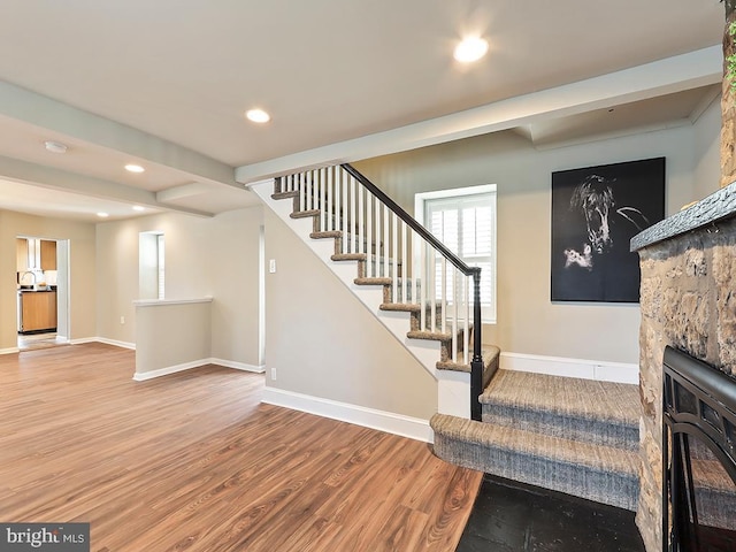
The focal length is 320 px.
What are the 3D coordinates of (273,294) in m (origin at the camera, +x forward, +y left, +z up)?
(3.53, 1.03, -0.21)

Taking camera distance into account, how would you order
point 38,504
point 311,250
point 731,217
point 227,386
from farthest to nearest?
point 227,386 → point 311,250 → point 38,504 → point 731,217

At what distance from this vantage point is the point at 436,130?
2.38 metres

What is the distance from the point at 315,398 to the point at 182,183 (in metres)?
3.02

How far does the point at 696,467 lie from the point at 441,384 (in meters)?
1.61

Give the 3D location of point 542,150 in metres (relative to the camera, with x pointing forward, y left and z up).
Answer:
(3.10, -1.67, 1.20)

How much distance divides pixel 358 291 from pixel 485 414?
56.9 inches

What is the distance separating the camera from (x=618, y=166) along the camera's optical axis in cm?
281

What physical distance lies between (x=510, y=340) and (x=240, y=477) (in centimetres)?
261

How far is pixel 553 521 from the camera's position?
1784 millimetres

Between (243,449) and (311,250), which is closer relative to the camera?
(243,449)

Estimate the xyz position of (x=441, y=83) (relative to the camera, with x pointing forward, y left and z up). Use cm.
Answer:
(195, -44, 116)

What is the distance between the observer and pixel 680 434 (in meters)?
1.20

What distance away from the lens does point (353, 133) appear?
2.63m

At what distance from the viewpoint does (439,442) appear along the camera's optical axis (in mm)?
2414

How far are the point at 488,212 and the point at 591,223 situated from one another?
926 mm

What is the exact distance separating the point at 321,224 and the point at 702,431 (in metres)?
2.84

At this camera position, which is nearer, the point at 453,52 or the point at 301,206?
the point at 453,52

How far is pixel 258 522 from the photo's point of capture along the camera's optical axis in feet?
5.82

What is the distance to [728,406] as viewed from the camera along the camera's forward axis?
0.83m

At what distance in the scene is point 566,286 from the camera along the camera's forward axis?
2.99 meters

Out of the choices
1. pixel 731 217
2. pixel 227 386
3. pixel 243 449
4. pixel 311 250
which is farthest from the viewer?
pixel 227 386
